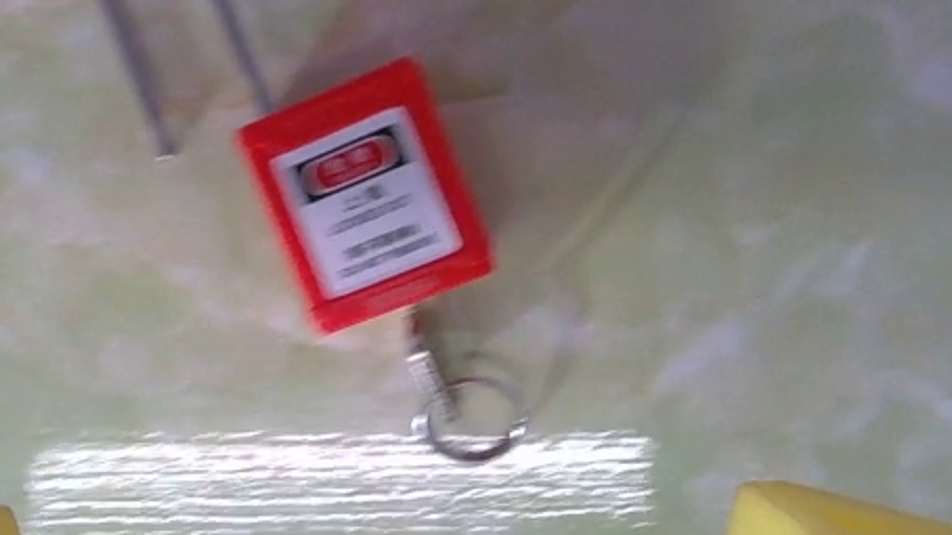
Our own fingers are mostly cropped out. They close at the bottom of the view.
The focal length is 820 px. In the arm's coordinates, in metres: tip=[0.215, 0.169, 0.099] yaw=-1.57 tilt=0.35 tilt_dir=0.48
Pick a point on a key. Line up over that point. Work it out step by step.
Key: at (460, 401)
Going straight down, the gripper lands at: (435, 325)
Error right in the picture ≈ 0.005 m
Error up in the picture ≈ -0.018 m
Picture right, in the arm's axes = (cos(yaw), sin(yaw)) = (cos(-1.57), sin(-1.57)) = (0.001, -1.000)
Picture up, in the arm's axes = (-sin(yaw), cos(yaw)) = (1.000, 0.001)
Move = error right · picture right + error up · picture up = 0.005 · (0.001, -1.000) + (-0.018) · (1.000, 0.001) = (-0.018, -0.005) m
Target = tip + move = (0.215, 0.169) + (-0.018, -0.005) = (0.197, 0.164) m
Distance to move = √((-0.018)² + (-0.005)²) = 0.019 m
Lined up already (within 0.02 m)? 0.019 < 0.02, so yes
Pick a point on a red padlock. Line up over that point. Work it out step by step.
Red padlock: at (365, 196)
Going straight down, the gripper lands at: (435, 325)
Error right in the picture ≈ -0.012 m
Error up in the picture ≈ 0.031 m
Picture right, in the arm's axes = (cos(yaw), sin(yaw)) = (cos(-1.57), sin(-1.57)) = (0.001, -1.000)
Picture up, in the arm's axes = (-sin(yaw), cos(yaw)) = (1.000, 0.001)
Move = error right · picture right + error up · picture up = -0.012 · (0.001, -1.000) + 0.031 · (1.000, 0.001) = (0.031, 0.012) m
Target = tip + move = (0.215, 0.169) + (0.031, 0.012) = (0.246, 0.181) m
Distance to move = √(0.031² + 0.012²) = 0.033 m
Lined up already (within 0.02 m)? 0.033 ≥ 0.02, so no
